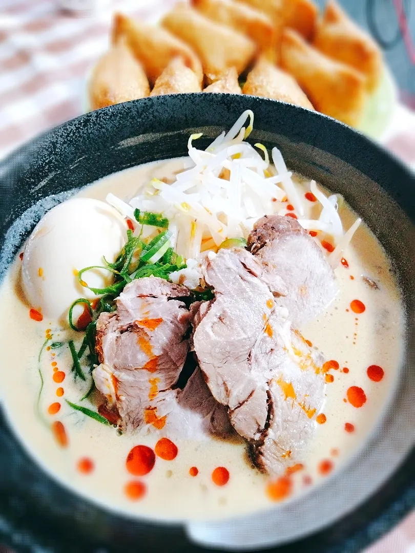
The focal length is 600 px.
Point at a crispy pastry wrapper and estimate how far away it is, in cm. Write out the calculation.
Position in the image: (325, 79)
Endpoints: (282, 40), (361, 114)
Size in pixels = sqrt((361 - 282)^2 + (114 - 40)^2) = 108 px
True size: about 6.2 cm
Depth = focal length * true size / size in pixels = 600 * 6.2 / 108 = 34.4 cm
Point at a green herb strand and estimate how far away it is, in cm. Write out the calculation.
Position in the image: (89, 413)
Endpoints: (65, 400), (110, 423)
Size in pixels = sqrt((110 - 65)^2 + (423 - 400)^2) = 51 px
True size: about 2.0 cm
Depth = focal length * true size / size in pixels = 600 * 2.0 / 51 = 23.5 cm
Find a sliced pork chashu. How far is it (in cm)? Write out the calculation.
Position in the image: (257, 360)
Endpoints: (225, 250), (289, 463)
Size in pixels = sqrt((289 - 225)^2 + (463 - 250)^2) = 222 px
True size: about 8.1 cm
Depth = focal length * true size / size in pixels = 600 * 8.1 / 222 = 21.9 cm
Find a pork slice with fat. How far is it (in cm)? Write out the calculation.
Position in the image: (295, 266)
Endpoints: (265, 216), (320, 312)
Size in pixels = sqrt((320 - 265)^2 + (312 - 216)^2) = 111 px
True size: about 4.8 cm
Depth = focal length * true size / size in pixels = 600 * 4.8 / 111 = 25.9 cm
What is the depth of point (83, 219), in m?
0.26
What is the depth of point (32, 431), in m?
0.23
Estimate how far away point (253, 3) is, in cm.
36.6
